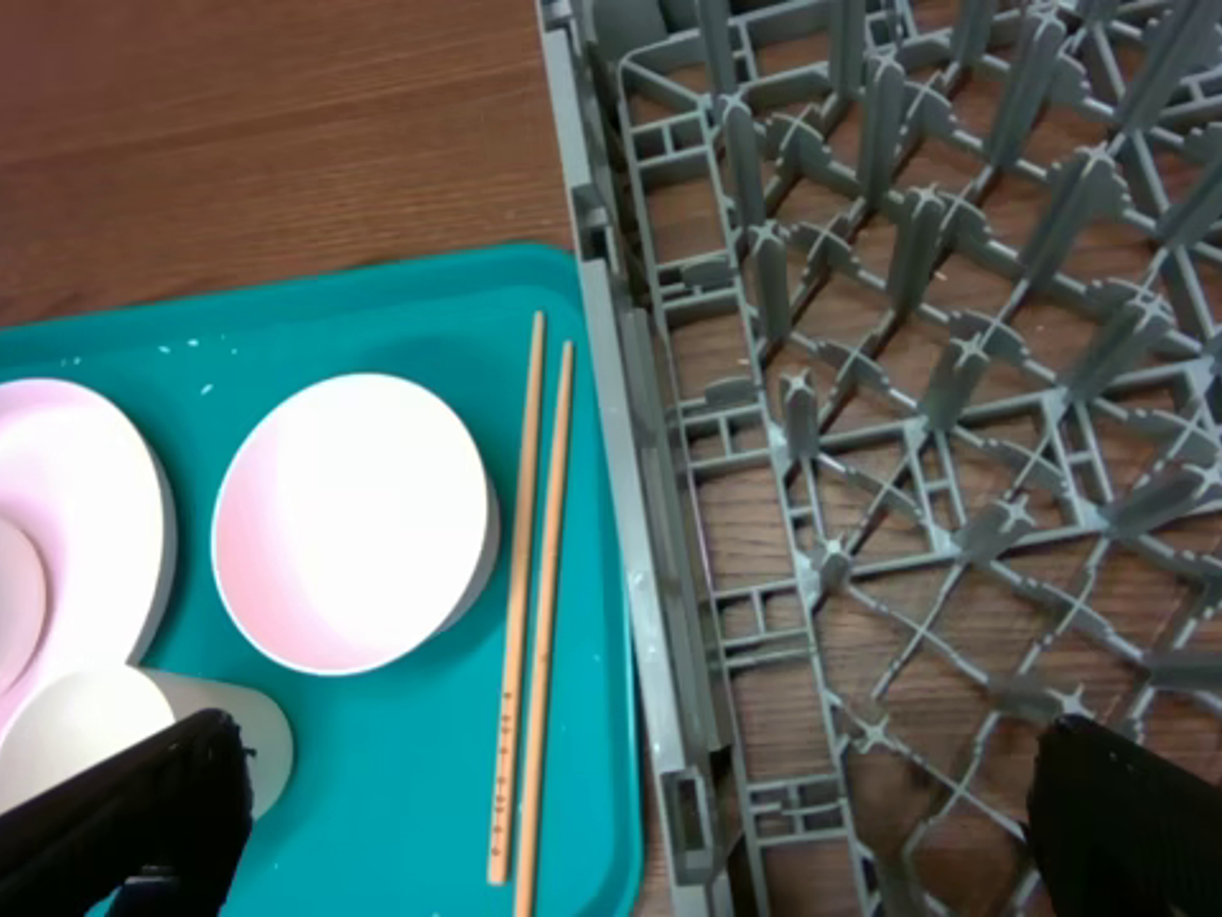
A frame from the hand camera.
Prompt: The pink bowl width in m? Number only.
Response: 0.118

